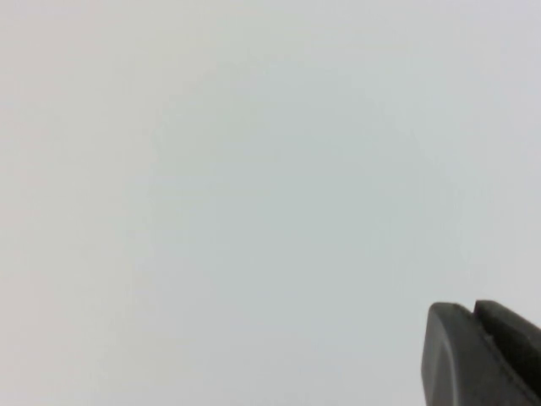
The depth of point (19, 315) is 43.4cm.
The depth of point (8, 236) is 43.0cm.
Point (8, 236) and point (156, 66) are 18.7cm apart.
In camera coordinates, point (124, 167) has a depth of 42.4cm.
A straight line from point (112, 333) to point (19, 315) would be 7.9cm long.
